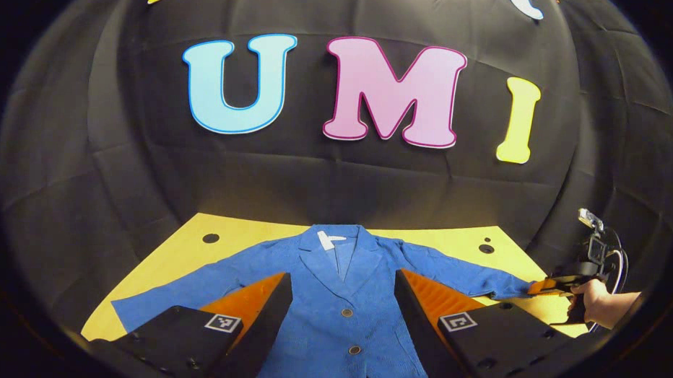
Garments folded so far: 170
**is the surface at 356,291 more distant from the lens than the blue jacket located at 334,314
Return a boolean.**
True

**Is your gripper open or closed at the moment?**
Open

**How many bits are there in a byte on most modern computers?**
Eight bits

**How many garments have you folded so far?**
170 garments

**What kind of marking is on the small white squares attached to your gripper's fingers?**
Black-and-white square marker patterns

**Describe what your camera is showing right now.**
A blue jacket is spread out on a yellow table in front of a dark backdrop with large colourful letters, while a hand at the right holds another gripper device near one sleeve.

